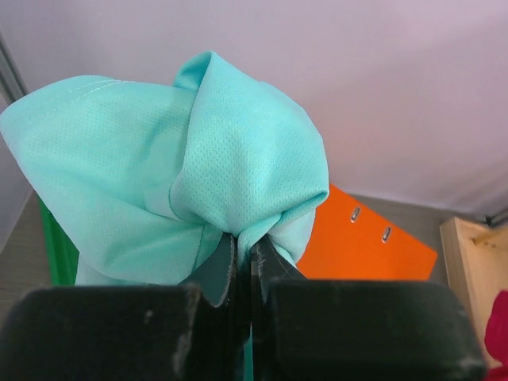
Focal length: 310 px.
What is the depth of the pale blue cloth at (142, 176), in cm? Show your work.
Actual size ~ 12.2 cm
Endpoints: (41, 196), (322, 143)
Apparent size = sqrt((322 - 41)**2 + (196 - 143)**2) = 286 px
Depth = focal length * actual size / apparent size = 310 * 12.2 / 286 = 13.2 cm
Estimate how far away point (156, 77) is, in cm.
54.9
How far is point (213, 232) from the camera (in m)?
0.130
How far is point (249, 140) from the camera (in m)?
0.121
